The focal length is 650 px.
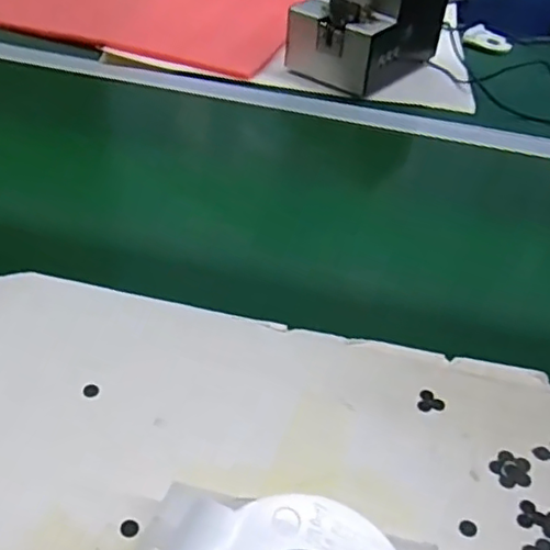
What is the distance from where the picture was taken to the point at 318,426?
1.403ft

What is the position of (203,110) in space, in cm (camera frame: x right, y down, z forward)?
(-14.1, -32.2, 130.7)

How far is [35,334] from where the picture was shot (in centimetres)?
46.3

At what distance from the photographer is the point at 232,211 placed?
54.85 inches

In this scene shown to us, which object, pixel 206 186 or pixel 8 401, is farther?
pixel 206 186

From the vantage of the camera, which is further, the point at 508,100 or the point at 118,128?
the point at 118,128

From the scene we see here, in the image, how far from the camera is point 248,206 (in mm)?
1390

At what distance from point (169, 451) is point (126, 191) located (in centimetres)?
103.4

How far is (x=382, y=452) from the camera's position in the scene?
0.419m

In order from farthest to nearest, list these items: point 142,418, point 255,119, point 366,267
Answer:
point 366,267, point 255,119, point 142,418

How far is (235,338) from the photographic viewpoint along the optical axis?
0.474 m

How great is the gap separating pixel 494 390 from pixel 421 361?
0.055 m

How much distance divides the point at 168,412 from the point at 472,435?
0.205 m

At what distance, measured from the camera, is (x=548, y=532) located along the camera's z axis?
1.253 ft

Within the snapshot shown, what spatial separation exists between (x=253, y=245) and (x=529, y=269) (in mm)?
668

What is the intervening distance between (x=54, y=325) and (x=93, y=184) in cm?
94.1

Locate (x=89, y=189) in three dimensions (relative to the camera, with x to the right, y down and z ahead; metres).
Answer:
(-0.385, -0.176, 1.357)

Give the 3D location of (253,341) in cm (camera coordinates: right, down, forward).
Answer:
(-1.6, 5.0, 47.4)

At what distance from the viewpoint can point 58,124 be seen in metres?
1.306

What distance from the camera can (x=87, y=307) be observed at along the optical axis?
1.585 ft

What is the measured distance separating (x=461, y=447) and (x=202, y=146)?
1024 millimetres

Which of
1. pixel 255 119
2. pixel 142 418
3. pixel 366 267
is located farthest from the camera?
pixel 366 267

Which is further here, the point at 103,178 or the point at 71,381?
the point at 103,178
